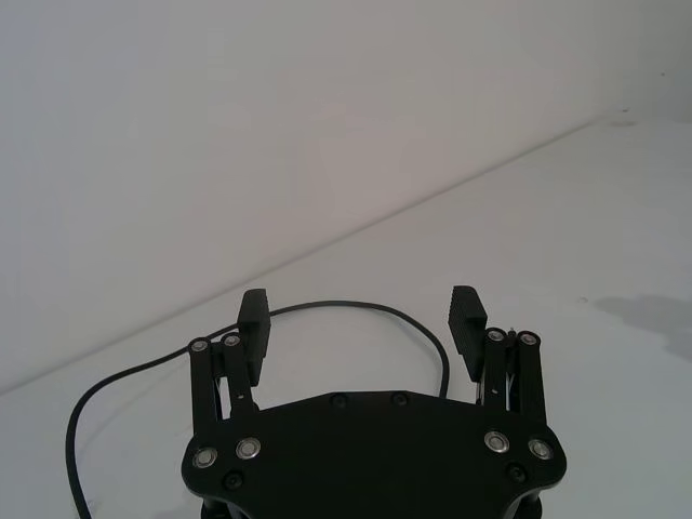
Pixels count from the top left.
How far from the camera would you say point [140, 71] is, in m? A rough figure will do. Around 0.37 meters.
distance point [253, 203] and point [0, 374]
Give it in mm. Close to 300 millimeters.
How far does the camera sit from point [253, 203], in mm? About 467 millimeters.
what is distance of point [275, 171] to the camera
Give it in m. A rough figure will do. The camera is 0.46 meters from point [275, 171].
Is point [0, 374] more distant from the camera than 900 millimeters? Nope.
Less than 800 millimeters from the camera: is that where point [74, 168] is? Yep.
